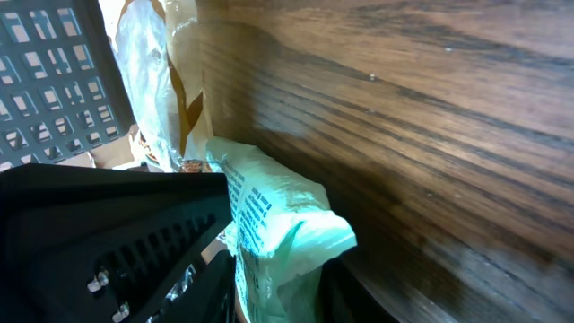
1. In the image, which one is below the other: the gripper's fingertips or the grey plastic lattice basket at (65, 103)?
the gripper's fingertips
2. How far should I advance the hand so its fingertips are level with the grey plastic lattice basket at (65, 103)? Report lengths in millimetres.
around 264 millimetres
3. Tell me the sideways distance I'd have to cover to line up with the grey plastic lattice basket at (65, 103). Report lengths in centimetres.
26.1 centimetres left
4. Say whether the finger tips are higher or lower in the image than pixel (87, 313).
higher
